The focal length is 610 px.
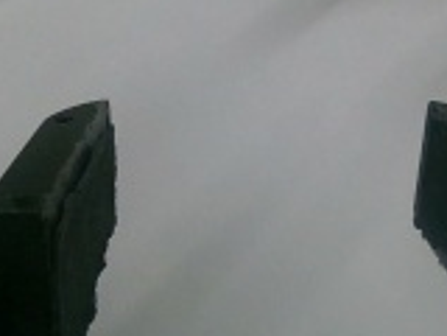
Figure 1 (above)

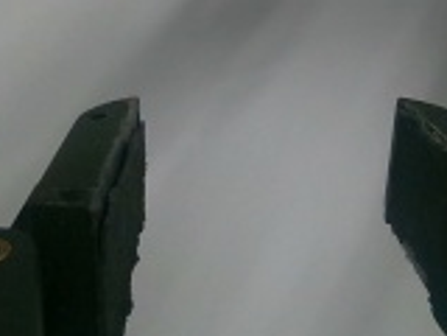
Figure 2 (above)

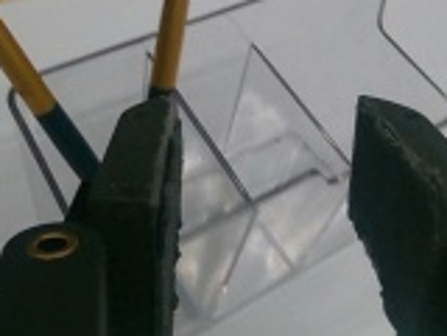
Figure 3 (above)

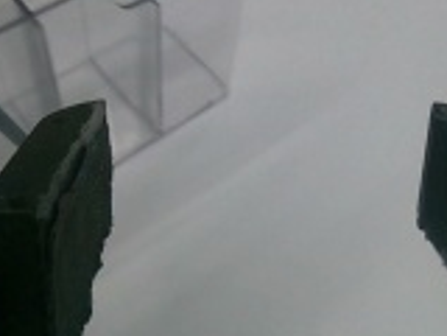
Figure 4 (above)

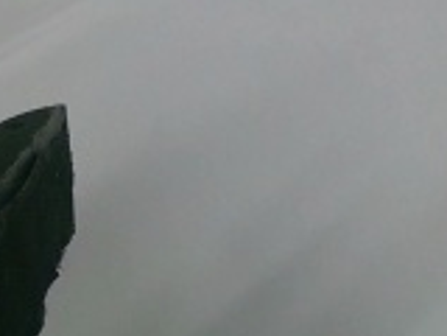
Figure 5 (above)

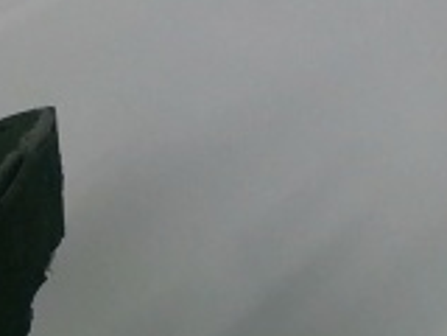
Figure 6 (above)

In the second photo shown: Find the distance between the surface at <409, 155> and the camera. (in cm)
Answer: I'd estimate 9.9cm.
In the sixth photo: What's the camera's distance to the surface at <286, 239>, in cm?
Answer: About 19.6cm.
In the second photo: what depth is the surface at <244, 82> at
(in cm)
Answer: 25.8cm or so.
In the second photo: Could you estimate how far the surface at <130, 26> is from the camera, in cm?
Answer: Depth: 25.8cm.
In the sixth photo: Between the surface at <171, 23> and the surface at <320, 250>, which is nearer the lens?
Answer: Going with the surface at <320, 250>.
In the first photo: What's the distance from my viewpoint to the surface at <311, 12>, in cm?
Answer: The depth is 26.7cm.
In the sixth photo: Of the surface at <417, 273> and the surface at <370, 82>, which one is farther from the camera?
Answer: The surface at <370, 82> is the more distant one.
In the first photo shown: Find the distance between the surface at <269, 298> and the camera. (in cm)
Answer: Somewhere near 20.7cm.
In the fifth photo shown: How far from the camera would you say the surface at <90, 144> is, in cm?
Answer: It's 21.3cm away.
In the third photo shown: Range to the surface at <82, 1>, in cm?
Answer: Depth: 31.5cm.
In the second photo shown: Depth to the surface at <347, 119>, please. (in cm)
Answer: Somewhere near 26.1cm.
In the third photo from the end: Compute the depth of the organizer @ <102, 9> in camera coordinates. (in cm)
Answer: 17.8cm from the camera.
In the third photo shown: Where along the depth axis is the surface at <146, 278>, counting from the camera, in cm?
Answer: About 7.8cm from the camera.
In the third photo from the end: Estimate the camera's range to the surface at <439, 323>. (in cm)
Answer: About 23.6cm from the camera.
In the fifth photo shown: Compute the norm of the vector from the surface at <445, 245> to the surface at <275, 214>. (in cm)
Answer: My estimate is 5.7cm.
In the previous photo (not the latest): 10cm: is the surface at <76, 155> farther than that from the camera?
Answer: yes
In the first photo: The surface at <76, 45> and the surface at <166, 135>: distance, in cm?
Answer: Approximately 5.4cm.
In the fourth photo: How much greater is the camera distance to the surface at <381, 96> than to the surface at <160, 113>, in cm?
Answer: Around 3.8cm, I think.
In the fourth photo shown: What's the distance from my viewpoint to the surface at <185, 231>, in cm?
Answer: I'd estimate 24.7cm.
